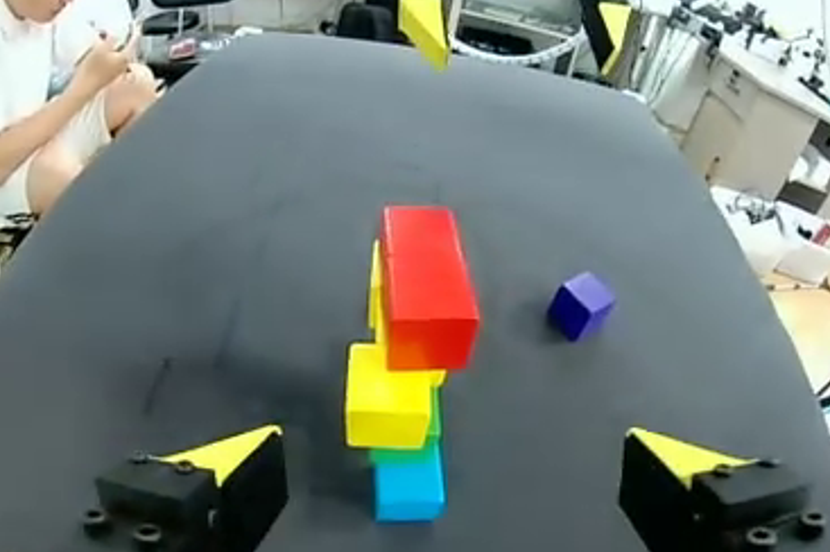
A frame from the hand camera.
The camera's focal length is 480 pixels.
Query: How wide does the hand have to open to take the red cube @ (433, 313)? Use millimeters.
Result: 31 mm
